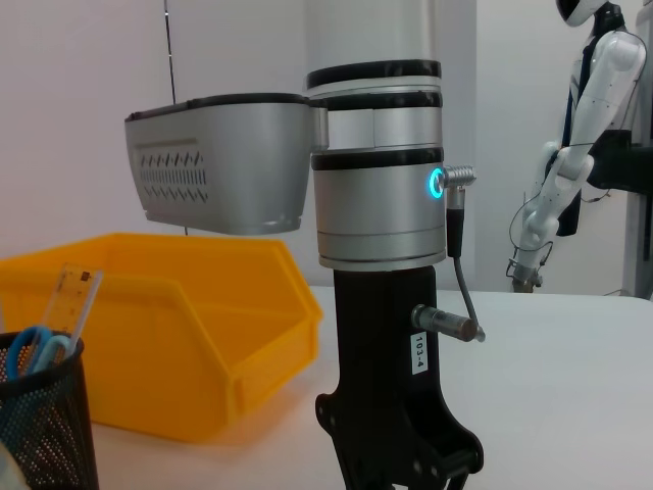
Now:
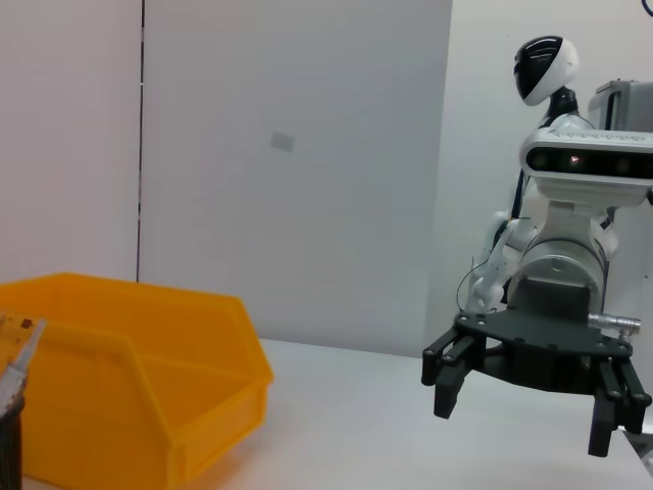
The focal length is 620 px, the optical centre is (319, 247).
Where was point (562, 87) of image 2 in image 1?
[606, 3]
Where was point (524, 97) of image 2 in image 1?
[566, 18]
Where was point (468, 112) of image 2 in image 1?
[509, 41]
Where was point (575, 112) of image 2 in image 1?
[622, 28]
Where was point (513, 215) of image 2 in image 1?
[564, 144]
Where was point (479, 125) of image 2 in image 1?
[520, 53]
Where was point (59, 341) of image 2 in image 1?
[114, 291]
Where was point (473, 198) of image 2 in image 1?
[521, 131]
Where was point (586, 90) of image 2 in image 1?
[632, 4]
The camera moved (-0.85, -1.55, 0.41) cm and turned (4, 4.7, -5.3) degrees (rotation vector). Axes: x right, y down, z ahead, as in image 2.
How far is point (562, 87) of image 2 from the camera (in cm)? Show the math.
Match in image 1: (606, 3)
Lens distortion: small
With the camera's turn undone = (606, 3) rotated by (-4, -4.7, 5.3) degrees = (559, 82)
Parallax in y = 82 - 87 = -5 px, too small to triangulate
Depth ≈ 202.6 cm
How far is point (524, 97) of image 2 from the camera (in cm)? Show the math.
Match in image 1: (566, 18)
Lens distortion: small
With the camera's turn undone = (566, 18) rotated by (-4, -4.7, 5.3) degrees = (521, 92)
Parallax in y = 92 - 97 = -5 px, too small to triangulate
Depth ≈ 204.5 cm
